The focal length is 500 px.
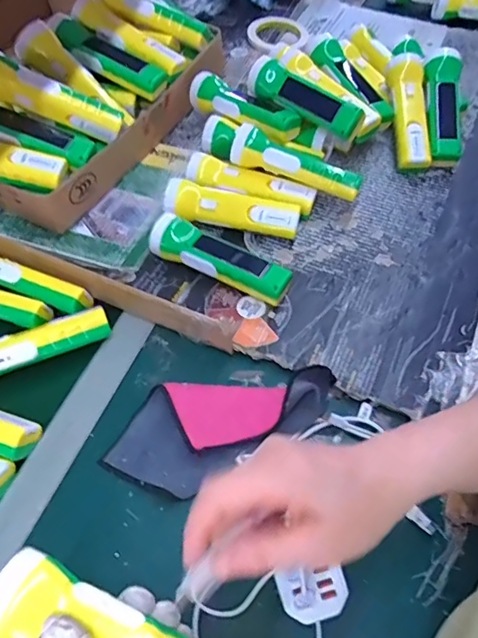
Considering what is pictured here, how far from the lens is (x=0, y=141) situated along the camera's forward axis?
59.9 cm

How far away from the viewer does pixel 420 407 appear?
0.498 meters

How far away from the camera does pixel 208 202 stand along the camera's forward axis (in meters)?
0.608

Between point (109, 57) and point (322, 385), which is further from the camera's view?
point (109, 57)

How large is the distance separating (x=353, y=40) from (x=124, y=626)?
83.2cm

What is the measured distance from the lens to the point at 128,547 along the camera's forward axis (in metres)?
0.441

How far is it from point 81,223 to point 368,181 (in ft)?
1.266

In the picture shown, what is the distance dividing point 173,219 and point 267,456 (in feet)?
1.237

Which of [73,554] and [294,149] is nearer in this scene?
[73,554]

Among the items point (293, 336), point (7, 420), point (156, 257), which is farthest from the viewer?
point (156, 257)

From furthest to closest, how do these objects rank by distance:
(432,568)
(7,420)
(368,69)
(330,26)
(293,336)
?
1. (330,26)
2. (368,69)
3. (293,336)
4. (7,420)
5. (432,568)

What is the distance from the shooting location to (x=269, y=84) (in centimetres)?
67.1

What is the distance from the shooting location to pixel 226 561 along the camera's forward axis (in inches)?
10.92

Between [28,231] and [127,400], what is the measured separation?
0.281 metres

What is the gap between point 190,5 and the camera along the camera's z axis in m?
0.916

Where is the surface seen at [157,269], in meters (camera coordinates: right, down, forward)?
(-0.098, -0.060, 0.605)

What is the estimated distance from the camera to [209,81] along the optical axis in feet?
2.303

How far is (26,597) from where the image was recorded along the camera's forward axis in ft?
1.003

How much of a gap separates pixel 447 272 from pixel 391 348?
0.420ft

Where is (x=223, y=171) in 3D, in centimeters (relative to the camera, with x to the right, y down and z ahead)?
(-2.0, -18.9, 64.1)

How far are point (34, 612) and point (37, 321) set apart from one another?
31.9 cm

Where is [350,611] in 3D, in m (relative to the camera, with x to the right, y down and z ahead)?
(0.090, 0.237, 0.405)

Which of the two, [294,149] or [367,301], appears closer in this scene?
[367,301]
